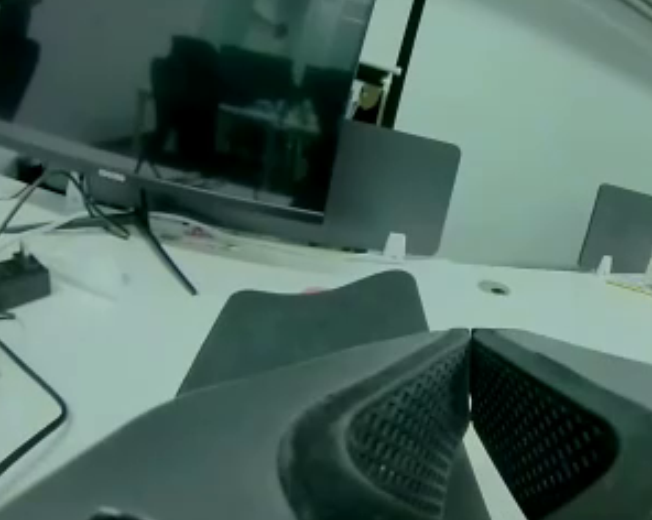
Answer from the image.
Relative to the camera, the mat at <298, 320> sits at a depth of 0.432 m.
Measured from the camera, the spot at pixel <435, 9> is 0.715 m away.
The spot at pixel <375, 186> and the mat at <298, 320> are 0.302 m apart.
As far as I can tell, the spot at pixel <602, 369> is 0.064 m from the camera.
Between the spot at pixel <432, 432> and the spot at pixel <463, 245>, the lens is nearest to the spot at pixel <432, 432>.
Between the spot at pixel <335, 34> and the spot at pixel <430, 206>, the one closer to the camera is the spot at pixel <335, 34>.
The spot at pixel <375, 186> lies at roughly 0.615 m from the camera.
The estimated distance from the spot at pixel <335, 34> to the spot at pixel <602, 369> is 0.450 m.
